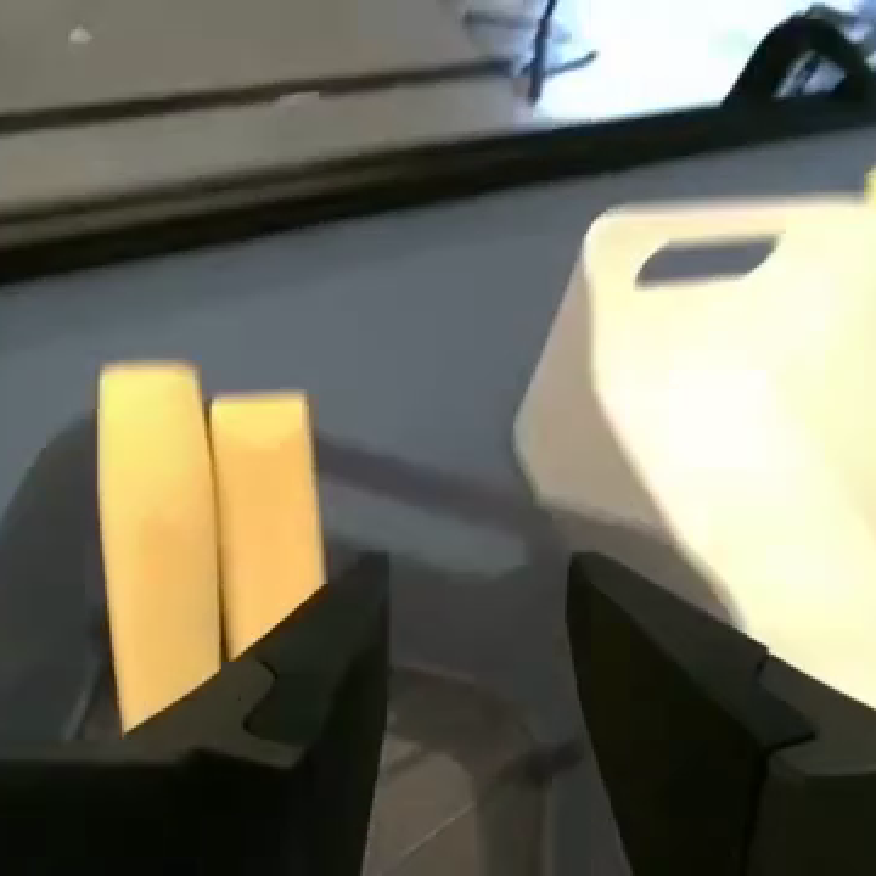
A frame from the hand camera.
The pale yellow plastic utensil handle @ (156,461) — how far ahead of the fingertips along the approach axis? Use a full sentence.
Only counting the approach direction, the pale yellow plastic utensil handle @ (156,461) is forward of the fingertip plane by 2.9 cm.
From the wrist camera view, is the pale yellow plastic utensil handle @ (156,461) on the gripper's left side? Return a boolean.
True
